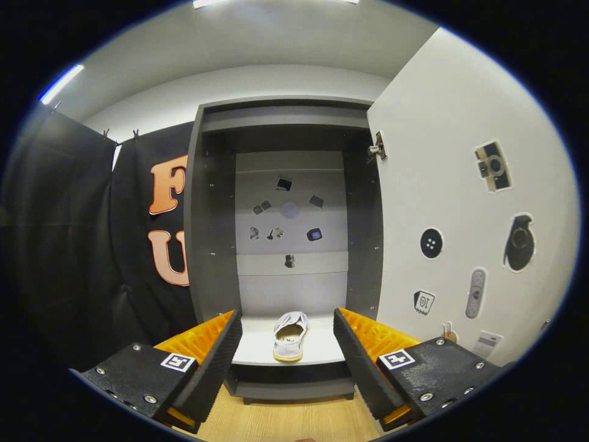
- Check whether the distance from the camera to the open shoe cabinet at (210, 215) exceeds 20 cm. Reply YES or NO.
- YES
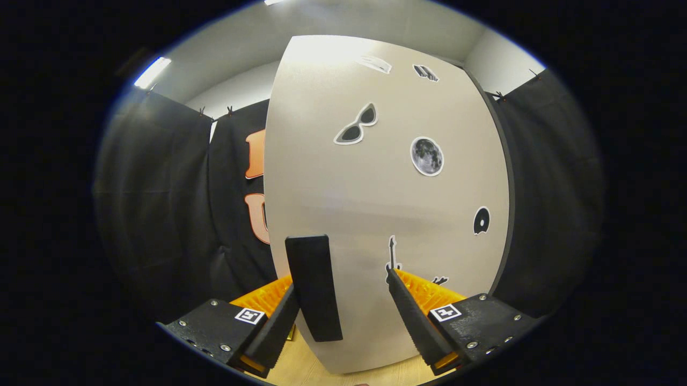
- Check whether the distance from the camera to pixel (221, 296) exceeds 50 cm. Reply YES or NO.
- YES
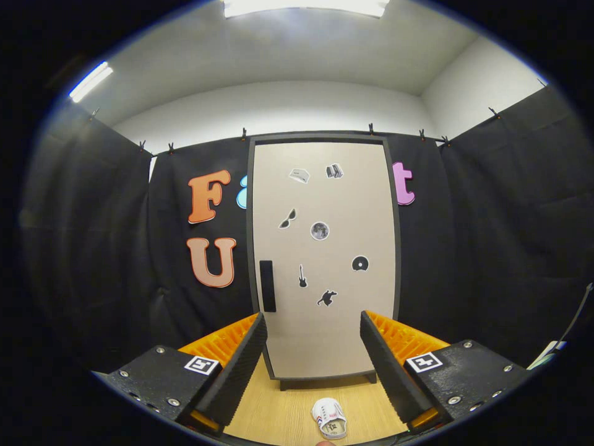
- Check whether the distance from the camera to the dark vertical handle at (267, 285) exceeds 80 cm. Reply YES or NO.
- NO
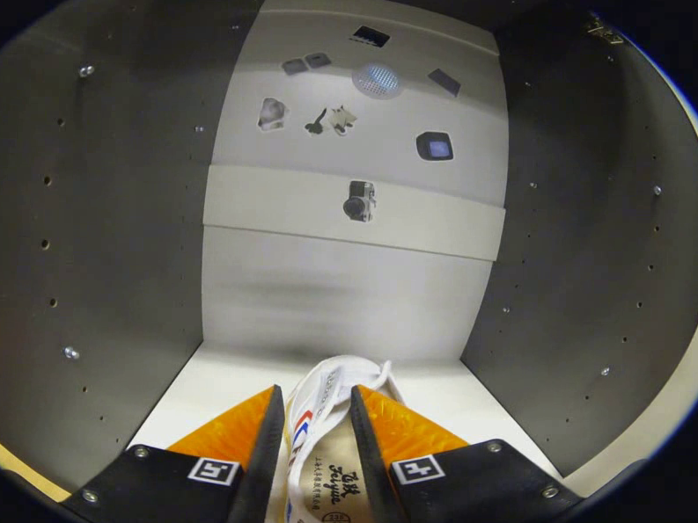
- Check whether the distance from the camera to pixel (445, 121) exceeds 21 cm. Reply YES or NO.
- YES
